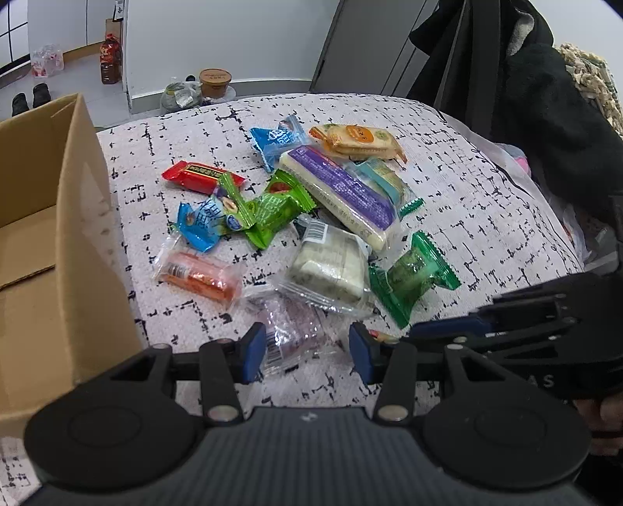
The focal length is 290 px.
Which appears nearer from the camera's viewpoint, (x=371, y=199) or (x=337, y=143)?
(x=371, y=199)

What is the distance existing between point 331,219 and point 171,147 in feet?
0.58

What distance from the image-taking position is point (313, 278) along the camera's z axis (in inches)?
6.90

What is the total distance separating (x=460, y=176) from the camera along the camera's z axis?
0.35 metres

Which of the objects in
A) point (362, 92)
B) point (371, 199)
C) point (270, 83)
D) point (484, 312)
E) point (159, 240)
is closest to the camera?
point (484, 312)

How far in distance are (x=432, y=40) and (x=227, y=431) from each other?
0.82 meters

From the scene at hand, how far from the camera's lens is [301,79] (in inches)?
51.62

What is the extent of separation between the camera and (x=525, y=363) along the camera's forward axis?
0.287ft

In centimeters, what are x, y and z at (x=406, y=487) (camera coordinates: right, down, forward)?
(1.7, 4.0, 3.6)

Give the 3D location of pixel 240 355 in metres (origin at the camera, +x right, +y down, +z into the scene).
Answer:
(-0.025, 0.036, 0.100)

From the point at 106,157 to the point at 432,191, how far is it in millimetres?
356

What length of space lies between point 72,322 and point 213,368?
52 millimetres

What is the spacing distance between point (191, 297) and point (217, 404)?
135 millimetres

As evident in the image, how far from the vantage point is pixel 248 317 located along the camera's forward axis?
18.8cm

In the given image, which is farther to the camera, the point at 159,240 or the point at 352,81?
the point at 352,81

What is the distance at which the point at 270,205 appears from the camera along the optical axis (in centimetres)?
20.6

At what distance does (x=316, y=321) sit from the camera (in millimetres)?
175

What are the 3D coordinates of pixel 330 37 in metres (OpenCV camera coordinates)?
(0.113, -1.106, 1.128)

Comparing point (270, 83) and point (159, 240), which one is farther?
point (270, 83)

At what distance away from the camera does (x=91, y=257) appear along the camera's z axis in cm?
10.9

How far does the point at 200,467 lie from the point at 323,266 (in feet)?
0.47

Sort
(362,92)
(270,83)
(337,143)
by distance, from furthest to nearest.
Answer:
(270,83), (362,92), (337,143)

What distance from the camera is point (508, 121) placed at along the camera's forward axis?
14.74 inches
